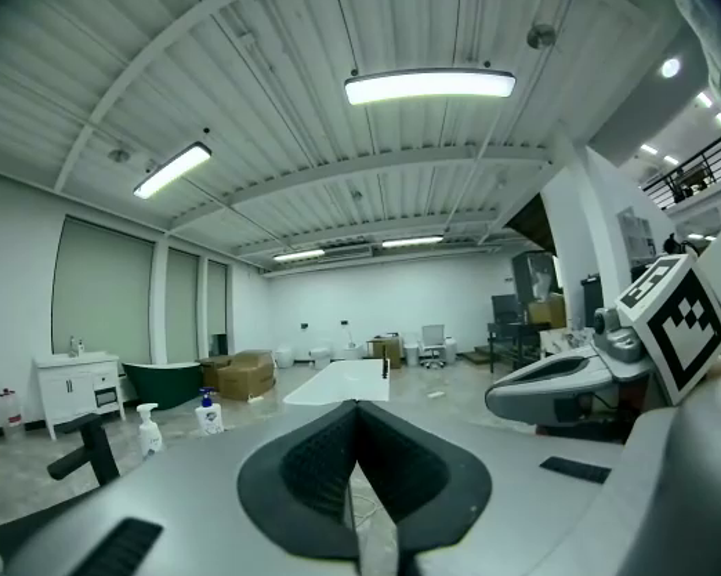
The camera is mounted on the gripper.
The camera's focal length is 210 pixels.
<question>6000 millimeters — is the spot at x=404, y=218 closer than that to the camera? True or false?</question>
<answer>true</answer>
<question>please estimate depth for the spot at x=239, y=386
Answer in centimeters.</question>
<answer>262.6 centimeters</answer>
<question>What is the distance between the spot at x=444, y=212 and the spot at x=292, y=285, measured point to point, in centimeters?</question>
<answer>408.0 centimeters</answer>
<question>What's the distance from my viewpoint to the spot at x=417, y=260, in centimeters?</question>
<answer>505.4 centimeters</answer>
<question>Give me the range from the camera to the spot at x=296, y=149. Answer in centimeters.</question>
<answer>196.7 centimeters</answer>
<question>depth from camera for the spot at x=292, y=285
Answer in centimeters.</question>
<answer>549.2 centimeters</answer>
